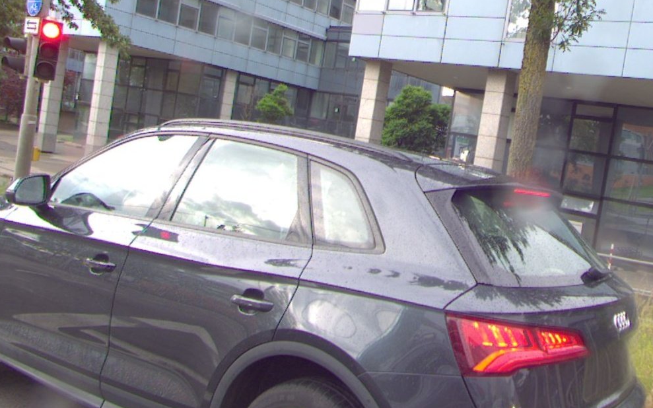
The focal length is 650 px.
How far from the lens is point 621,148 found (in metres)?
22.4

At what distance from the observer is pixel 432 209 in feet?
7.83

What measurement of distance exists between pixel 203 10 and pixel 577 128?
85.5ft

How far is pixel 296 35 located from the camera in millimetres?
42873

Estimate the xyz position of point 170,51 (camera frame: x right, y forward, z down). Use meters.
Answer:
(-8.22, 36.44, -7.90)

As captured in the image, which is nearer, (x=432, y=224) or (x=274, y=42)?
(x=432, y=224)

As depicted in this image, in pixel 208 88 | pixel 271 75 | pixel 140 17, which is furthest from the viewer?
pixel 208 88

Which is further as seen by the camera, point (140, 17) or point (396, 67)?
point (140, 17)

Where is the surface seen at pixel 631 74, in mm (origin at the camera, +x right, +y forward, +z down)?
(8085, 16266, -3298)

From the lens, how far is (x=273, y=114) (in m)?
36.9

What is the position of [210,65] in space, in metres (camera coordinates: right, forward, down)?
(-6.56, 38.81, -7.70)

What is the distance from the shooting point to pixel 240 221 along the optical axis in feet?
11.6

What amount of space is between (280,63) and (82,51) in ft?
48.7

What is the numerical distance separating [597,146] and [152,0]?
27968 millimetres

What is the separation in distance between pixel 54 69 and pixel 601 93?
16682 millimetres

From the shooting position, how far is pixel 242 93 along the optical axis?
4231 centimetres

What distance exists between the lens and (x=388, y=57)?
21792 millimetres

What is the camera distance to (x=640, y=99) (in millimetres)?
19947

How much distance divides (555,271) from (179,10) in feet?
118

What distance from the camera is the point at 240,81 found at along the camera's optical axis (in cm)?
4077

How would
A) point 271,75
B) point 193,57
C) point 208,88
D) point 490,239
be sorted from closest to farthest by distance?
1. point 490,239
2. point 193,57
3. point 271,75
4. point 208,88

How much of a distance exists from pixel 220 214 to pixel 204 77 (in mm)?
36668

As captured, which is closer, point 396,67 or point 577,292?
point 577,292
